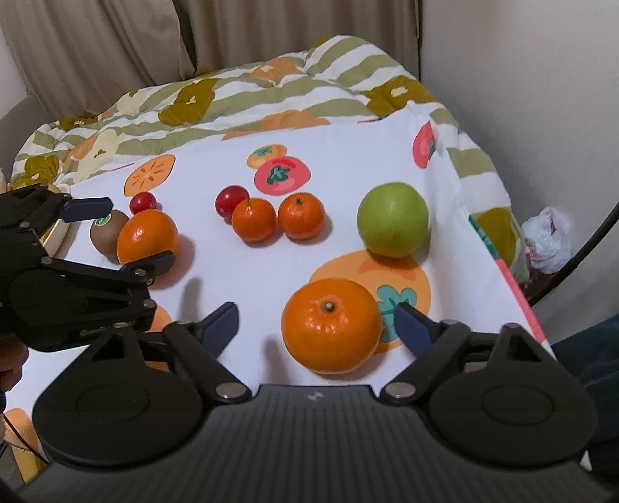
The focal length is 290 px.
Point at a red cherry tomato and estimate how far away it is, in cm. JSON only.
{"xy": [231, 200], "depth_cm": 24.3}
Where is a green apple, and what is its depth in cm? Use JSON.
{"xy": [392, 219], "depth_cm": 18.5}
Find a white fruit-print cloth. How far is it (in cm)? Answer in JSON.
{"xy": [271, 279], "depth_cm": 21.6}
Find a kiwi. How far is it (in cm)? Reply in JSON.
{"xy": [107, 236], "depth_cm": 22.8}
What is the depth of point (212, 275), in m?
0.224
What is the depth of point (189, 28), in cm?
91.0
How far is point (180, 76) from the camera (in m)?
1.039
